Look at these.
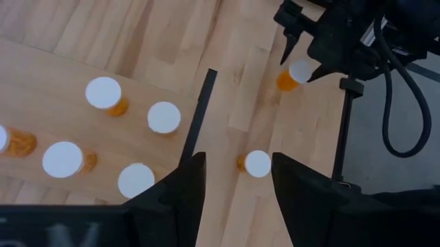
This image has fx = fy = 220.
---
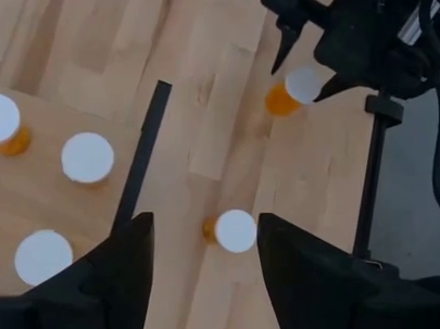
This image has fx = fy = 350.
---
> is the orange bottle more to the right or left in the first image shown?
right
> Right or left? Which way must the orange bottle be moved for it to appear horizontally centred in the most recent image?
left
